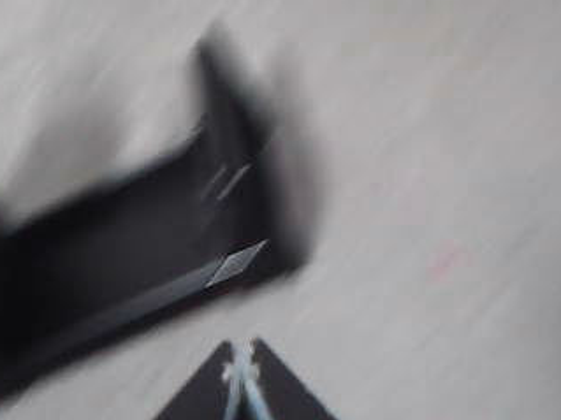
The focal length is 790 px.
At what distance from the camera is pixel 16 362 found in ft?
1.392

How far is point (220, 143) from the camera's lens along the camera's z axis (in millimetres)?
371

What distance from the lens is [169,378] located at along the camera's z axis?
40.2cm

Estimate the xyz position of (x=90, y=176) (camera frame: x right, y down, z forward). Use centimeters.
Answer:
(-12.8, -2.3, 52.9)

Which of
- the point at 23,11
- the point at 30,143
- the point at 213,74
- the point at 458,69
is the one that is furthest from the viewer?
the point at 23,11

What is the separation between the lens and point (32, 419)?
1.392 feet

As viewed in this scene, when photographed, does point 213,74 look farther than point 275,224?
Yes

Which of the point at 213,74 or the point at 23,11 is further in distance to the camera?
the point at 23,11

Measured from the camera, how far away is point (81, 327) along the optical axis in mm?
424

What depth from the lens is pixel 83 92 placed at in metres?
0.590

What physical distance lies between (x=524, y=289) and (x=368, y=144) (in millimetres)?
126

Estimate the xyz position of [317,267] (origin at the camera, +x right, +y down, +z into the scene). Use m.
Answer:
(0.019, 0.030, 0.405)

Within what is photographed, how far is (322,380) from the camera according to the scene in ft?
1.200

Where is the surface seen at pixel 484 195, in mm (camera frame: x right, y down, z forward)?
(98, -7, 388)

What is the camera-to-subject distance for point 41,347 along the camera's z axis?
1.444ft

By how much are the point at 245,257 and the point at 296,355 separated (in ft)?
0.182

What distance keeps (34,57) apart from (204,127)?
323mm

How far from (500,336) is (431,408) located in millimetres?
43

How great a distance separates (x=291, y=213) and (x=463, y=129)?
0.101 meters

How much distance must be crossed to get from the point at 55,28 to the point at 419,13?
0.327 meters

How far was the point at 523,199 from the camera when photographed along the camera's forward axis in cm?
37.8

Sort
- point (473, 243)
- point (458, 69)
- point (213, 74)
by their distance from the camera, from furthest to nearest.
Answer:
point (458, 69) → point (213, 74) → point (473, 243)

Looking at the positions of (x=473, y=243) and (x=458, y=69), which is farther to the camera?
(x=458, y=69)
